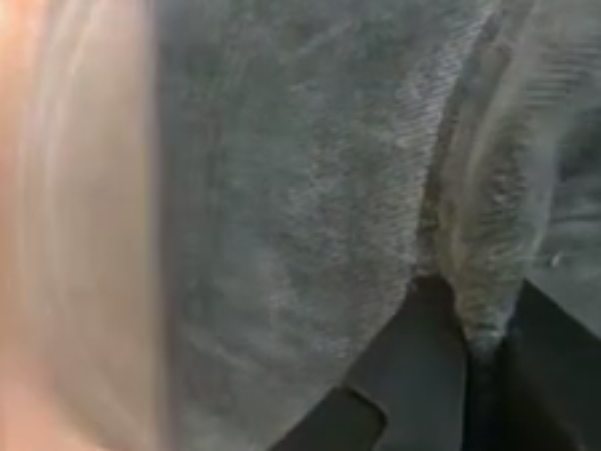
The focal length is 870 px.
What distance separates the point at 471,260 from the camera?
0.10 meters

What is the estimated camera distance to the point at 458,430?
0.217 feet

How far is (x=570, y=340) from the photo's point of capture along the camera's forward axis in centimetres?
8.3

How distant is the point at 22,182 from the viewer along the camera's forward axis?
191mm

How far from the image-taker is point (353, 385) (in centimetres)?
7.4

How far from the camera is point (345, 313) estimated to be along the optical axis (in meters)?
0.12

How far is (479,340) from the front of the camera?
0.09 meters

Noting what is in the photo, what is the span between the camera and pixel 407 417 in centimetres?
6.8

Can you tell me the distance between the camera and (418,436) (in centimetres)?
6.5
